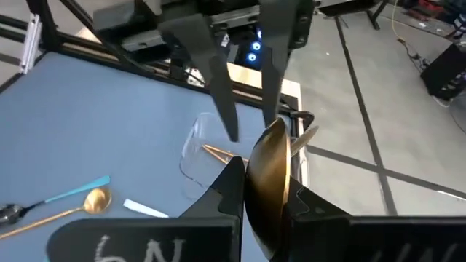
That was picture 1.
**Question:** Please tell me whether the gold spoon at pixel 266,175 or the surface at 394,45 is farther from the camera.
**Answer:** the surface at 394,45

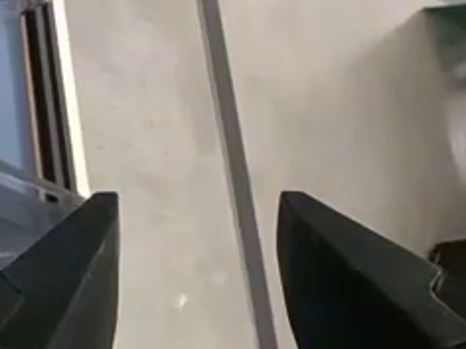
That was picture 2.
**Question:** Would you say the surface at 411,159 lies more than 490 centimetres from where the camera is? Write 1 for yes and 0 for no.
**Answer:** 0

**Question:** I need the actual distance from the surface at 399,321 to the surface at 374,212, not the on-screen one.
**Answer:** 234 centimetres

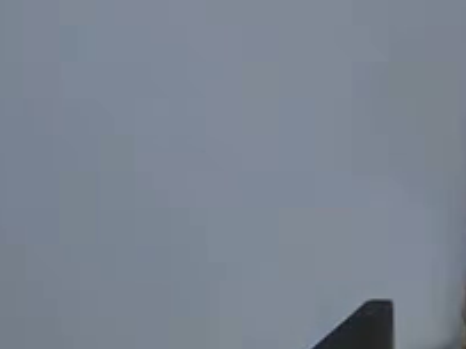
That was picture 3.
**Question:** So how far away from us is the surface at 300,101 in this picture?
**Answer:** 23 centimetres

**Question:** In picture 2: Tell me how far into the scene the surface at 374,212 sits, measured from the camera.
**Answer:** 236 centimetres

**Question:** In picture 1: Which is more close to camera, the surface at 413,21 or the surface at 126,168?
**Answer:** the surface at 126,168

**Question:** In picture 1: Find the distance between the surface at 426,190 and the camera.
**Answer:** 186 centimetres

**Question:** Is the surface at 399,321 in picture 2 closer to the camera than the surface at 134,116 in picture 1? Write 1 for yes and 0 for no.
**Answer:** 1

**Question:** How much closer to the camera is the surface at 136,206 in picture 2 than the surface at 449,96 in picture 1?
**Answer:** 119 centimetres

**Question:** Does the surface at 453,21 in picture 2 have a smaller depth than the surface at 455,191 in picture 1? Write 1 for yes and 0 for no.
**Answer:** 0

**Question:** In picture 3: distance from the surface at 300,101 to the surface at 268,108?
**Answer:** 1 centimetre

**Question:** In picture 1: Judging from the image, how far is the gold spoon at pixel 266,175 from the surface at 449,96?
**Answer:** 379 centimetres

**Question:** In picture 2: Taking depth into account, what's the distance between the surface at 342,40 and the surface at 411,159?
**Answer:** 55 centimetres

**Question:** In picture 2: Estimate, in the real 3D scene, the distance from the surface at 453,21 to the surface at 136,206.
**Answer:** 207 centimetres

